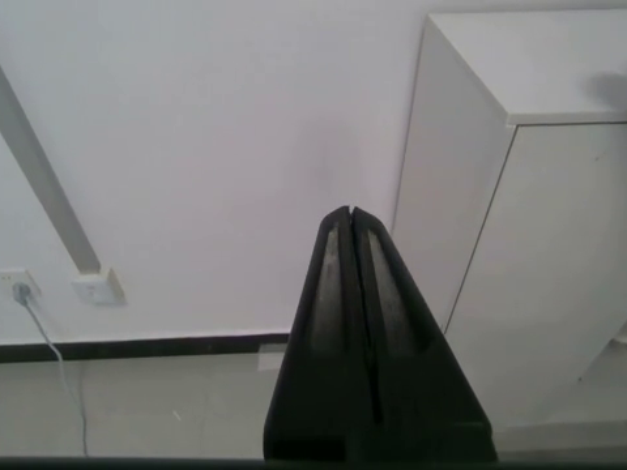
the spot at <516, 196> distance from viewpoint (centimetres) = 34
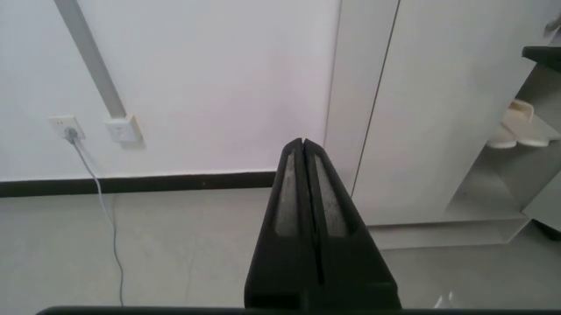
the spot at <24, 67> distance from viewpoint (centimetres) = 60
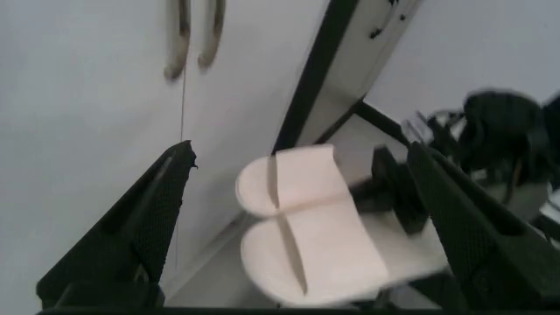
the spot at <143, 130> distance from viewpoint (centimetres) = 20
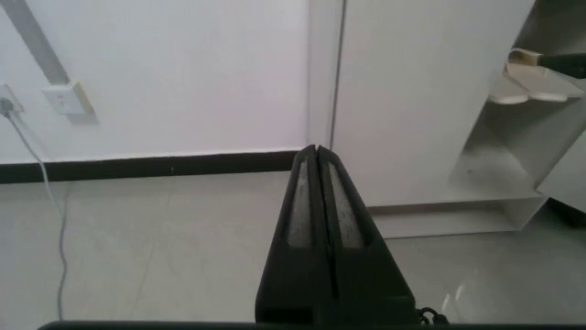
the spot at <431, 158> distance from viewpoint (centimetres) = 50
